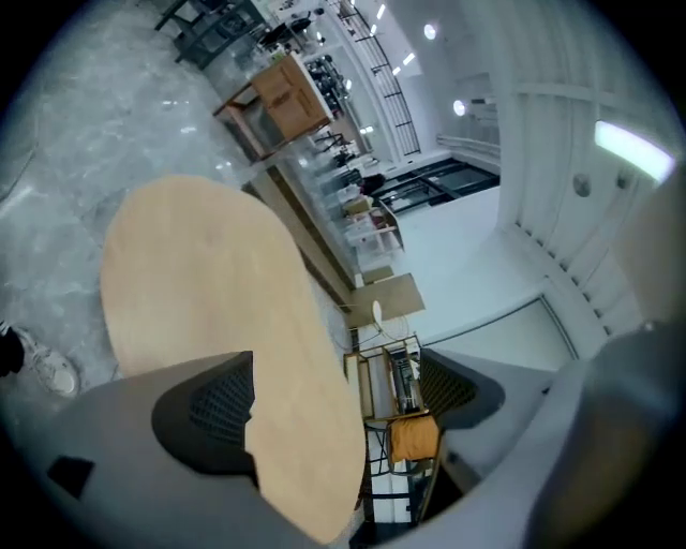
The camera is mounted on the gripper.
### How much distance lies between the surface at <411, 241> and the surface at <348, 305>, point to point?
1.61 m

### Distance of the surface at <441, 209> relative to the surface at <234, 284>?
3.73 m

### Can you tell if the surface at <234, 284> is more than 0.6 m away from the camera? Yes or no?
No

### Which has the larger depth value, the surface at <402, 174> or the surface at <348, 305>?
The surface at <402, 174>

